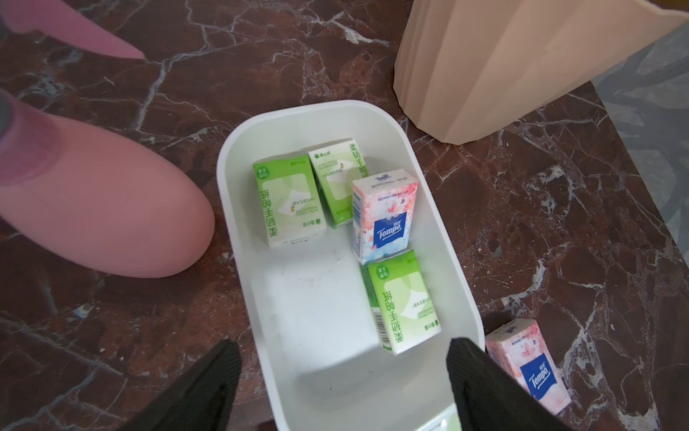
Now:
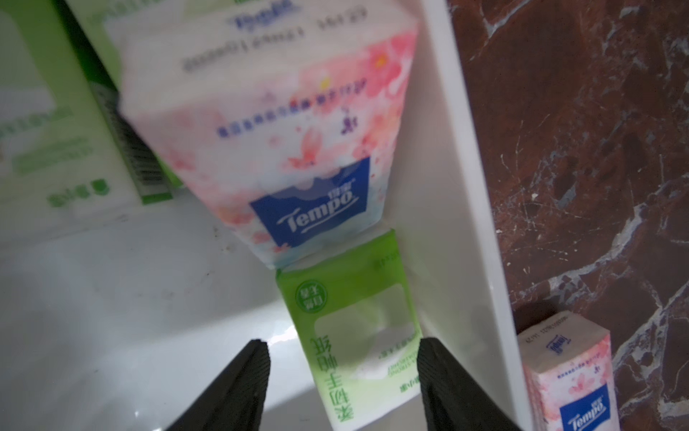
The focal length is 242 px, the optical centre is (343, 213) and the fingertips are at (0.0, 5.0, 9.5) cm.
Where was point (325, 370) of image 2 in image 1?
[389, 310]
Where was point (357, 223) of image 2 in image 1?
[399, 244]
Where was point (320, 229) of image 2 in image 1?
[387, 240]
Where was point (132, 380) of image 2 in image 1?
[288, 325]
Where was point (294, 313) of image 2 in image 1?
[375, 279]
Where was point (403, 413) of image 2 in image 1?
[432, 347]
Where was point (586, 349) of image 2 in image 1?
[524, 328]
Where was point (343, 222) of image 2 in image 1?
[395, 240]
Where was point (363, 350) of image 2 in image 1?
[405, 301]
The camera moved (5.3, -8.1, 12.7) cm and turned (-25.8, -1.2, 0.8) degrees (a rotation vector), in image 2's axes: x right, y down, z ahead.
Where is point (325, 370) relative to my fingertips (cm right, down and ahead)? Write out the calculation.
In image 1: (389, 310)
Lens distortion: small
Without the rotation = (389, 310) rotated by (25.8, 1.2, -0.8) degrees = (391, 196)
Disparity in y = 196 - 370 = -174 px
Pixels from centre = 196 - 213 = -17 px
Depth = (focal length * move down - pixels from centre * move ahead) / disparity = (242 * (-8.1) - (-17) * 12.7) / (-174) = (-1960.2 - (-215.9)) / (-174) = -1744.3 / (-174) = 10.0 cm
Right of the camera ~ -0.7 cm
Down from the camera ~ 6.1 cm
Offset = (right, down, depth) - fingertips = (-0.7, 6.1, 10.0) - (0.0, 5.0, 9.5) = (-0.7, 1.1, 0.5) cm
Between the fingers? maybe
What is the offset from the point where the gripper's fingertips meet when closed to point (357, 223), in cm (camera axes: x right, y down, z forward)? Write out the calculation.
In image 1: (399, 244)
Lens distortion: small, but non-square pixels can throw off triangulation
Estimated depth ~ 9.0 cm
Right of the camera = (x - centre x) * depth / focal length = (357 - 343) * 9.0 / 242 = 0.5 cm
Down from the camera = (y - centre y) * depth / focal length = (223 - 213) * 9.0 / 242 = 0.4 cm
Offset = (right, down, depth) - fingertips = (0.5, 0.4, 9.0) - (0.0, 5.0, 9.5) = (0.5, -4.6, -0.5) cm
Between the fingers? no
